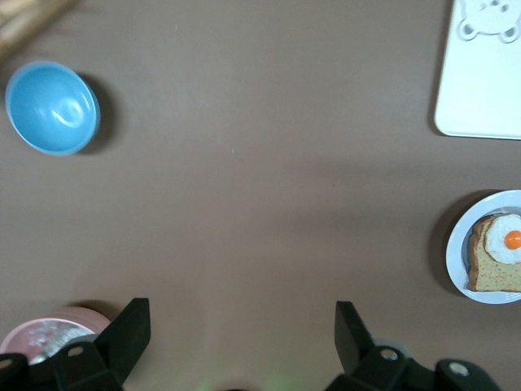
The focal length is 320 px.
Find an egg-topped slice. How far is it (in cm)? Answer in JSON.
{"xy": [503, 234], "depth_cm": 56.0}
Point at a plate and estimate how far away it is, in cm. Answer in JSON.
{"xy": [505, 201], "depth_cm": 55.4}
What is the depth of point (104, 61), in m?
0.515
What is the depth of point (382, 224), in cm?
58.9
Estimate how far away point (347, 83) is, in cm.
53.2
